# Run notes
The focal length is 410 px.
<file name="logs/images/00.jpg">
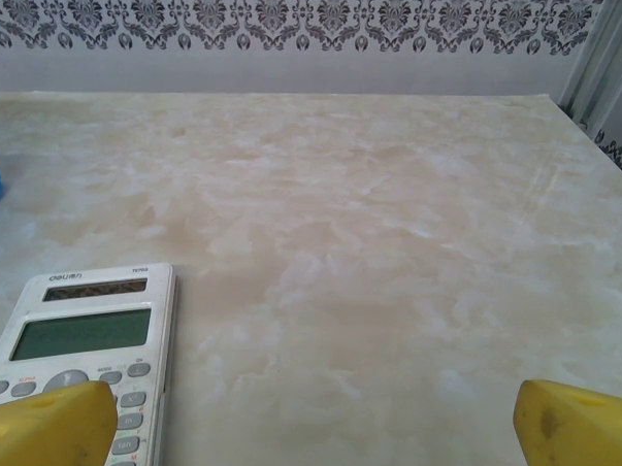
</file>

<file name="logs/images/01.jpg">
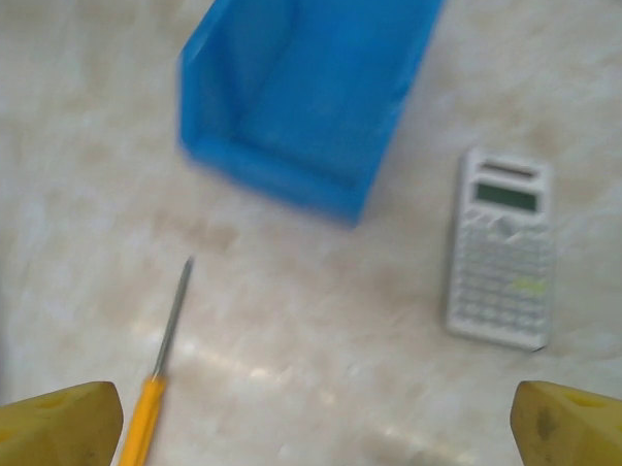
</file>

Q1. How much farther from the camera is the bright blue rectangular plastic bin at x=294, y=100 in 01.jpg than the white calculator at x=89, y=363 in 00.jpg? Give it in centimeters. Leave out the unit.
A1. 21.1

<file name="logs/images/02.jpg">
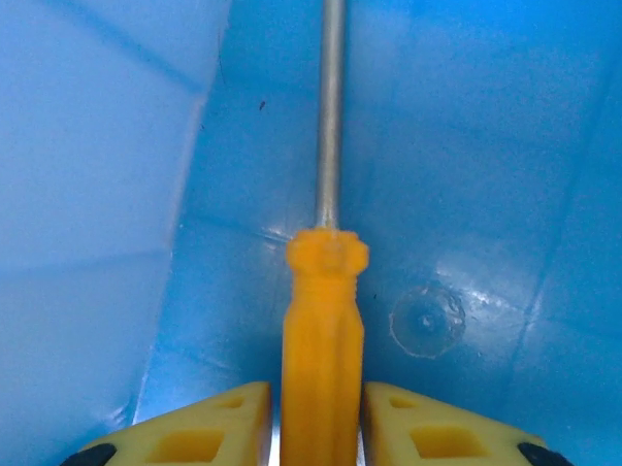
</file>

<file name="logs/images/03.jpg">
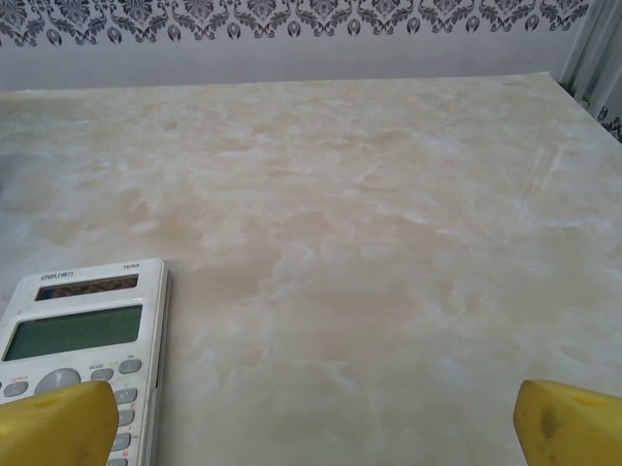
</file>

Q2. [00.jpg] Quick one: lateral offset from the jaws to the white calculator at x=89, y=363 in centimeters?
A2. left by 10.1

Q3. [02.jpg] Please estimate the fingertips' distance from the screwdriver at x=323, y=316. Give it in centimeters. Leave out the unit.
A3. 2.8

